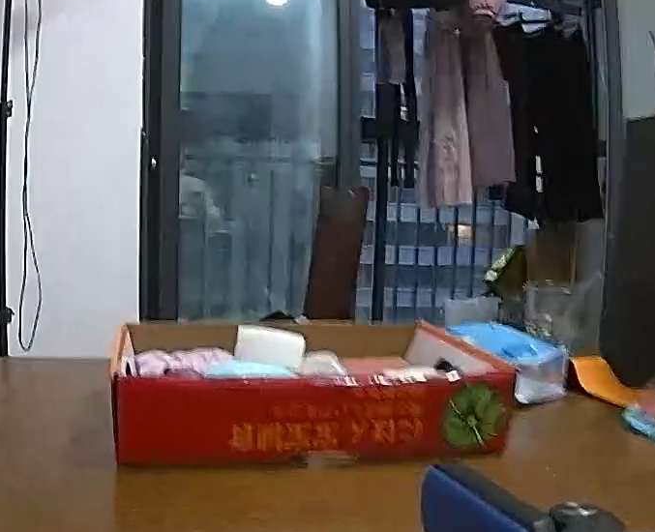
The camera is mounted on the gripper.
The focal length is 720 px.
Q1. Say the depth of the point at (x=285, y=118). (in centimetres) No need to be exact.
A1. Approximately 232 centimetres.

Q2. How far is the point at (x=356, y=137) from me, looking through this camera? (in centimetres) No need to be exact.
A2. Approximately 230 centimetres.

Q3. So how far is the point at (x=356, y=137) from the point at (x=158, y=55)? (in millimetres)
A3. Approximately 675 millimetres.

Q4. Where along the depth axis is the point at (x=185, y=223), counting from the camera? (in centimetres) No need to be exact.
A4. Approximately 227 centimetres.

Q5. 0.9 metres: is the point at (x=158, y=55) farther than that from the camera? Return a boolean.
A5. True

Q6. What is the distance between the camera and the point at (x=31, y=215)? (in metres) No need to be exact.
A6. Approximately 1.97 metres.

